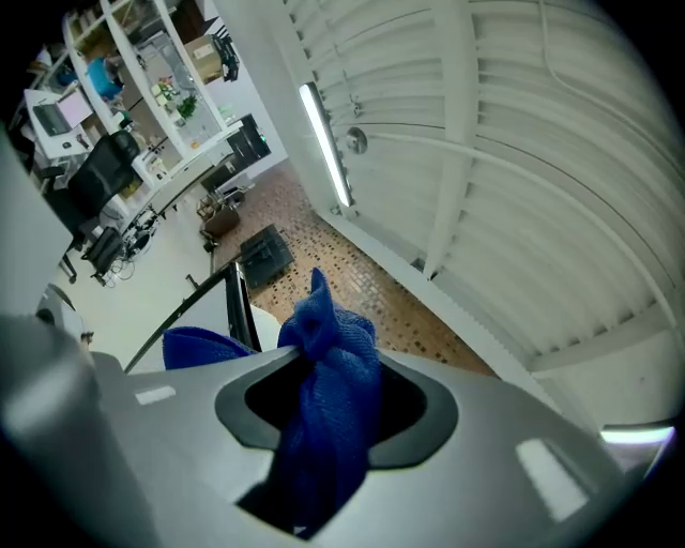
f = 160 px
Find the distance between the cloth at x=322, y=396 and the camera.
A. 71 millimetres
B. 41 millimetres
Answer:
A.
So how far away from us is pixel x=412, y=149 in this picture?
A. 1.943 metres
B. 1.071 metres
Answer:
B.
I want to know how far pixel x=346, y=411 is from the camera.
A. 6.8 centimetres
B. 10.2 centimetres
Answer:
A.
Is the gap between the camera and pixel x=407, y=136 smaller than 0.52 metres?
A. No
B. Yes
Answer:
A.
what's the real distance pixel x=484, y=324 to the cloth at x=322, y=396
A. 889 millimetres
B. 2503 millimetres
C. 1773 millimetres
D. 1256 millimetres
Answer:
C.
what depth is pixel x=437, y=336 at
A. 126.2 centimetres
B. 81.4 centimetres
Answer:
A.
